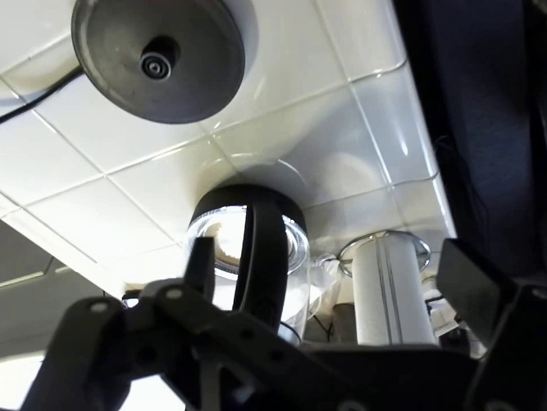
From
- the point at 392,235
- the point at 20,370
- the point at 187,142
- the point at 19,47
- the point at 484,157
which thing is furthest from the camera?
the point at 20,370

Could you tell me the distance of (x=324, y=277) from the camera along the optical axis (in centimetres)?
57.7

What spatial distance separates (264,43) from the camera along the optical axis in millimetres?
364

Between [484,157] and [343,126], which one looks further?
[484,157]

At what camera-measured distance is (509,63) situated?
62.7 centimetres

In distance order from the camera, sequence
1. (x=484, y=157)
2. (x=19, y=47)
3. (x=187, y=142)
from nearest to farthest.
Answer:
(x=19, y=47) < (x=187, y=142) < (x=484, y=157)

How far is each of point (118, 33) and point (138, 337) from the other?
297 millimetres

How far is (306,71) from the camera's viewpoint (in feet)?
1.260

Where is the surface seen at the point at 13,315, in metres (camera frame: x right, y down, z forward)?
(-0.750, 0.317, 1.160)

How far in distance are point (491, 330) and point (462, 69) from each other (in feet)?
1.916

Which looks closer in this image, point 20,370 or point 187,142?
point 187,142

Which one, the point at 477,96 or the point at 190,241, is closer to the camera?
the point at 190,241

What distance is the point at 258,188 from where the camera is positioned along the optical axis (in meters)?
0.497

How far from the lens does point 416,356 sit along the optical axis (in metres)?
0.095

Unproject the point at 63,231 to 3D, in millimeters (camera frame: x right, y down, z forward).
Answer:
(-302, 37, 583)

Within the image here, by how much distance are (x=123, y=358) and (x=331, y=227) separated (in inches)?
18.23

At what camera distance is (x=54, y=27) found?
34.7 centimetres

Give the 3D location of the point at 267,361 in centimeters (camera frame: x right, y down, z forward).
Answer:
(-0.1, 3.1, 8.3)

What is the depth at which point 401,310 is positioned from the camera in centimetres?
50.0

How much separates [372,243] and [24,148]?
44.6 cm

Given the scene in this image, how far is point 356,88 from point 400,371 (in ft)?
1.128

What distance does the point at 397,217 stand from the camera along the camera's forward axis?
1.780 ft

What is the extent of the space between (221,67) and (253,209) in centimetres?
15.1
